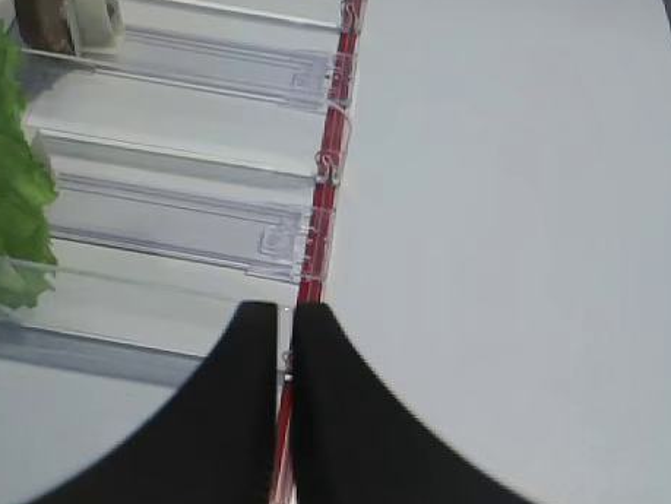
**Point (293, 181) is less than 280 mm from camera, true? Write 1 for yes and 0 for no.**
0

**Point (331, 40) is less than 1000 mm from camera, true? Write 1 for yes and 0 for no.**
1

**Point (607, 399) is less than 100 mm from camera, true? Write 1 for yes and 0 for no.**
0

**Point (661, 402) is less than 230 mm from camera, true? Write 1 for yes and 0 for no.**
0

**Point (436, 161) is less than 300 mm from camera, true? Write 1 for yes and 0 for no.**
0

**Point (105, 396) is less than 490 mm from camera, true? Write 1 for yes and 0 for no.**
1

